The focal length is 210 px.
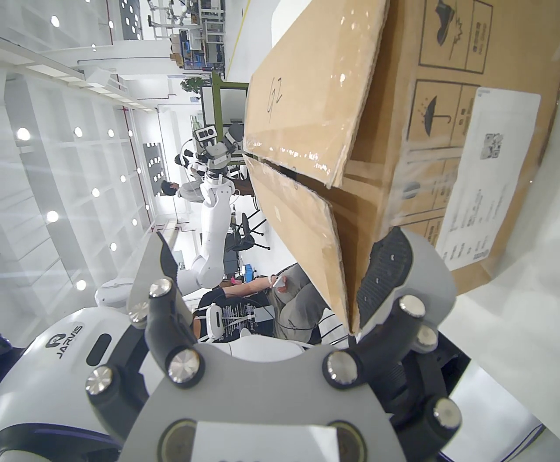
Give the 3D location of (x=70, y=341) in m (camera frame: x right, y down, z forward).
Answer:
(-0.377, 0.218, 0.353)

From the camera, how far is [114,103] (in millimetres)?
5555

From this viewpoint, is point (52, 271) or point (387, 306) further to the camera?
point (52, 271)

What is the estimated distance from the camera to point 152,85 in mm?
5602

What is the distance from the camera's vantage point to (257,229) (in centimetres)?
382.4

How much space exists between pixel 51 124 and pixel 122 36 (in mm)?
3090

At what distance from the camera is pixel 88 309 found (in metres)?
0.451

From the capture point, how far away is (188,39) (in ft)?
15.079

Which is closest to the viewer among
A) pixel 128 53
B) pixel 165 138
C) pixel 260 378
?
pixel 260 378

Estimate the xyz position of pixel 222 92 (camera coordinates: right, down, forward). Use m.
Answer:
(-0.425, -1.067, 1.678)

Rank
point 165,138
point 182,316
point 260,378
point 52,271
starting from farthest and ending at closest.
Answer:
point 165,138
point 52,271
point 182,316
point 260,378

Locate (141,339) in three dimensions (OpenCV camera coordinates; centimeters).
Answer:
(-4.8, 4.2, 7.2)

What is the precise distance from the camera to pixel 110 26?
4.622 m

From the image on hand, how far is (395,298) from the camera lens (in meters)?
0.070

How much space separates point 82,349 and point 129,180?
22.792ft

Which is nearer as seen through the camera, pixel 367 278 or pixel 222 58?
pixel 367 278

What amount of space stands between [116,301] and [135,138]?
282.57 inches

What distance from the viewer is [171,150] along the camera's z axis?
614.9 centimetres

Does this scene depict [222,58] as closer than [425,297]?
No

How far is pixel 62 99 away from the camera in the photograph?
3889 millimetres

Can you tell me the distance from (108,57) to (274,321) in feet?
21.415

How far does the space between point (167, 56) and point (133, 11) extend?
1742 millimetres

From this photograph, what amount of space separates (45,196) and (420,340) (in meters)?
5.600
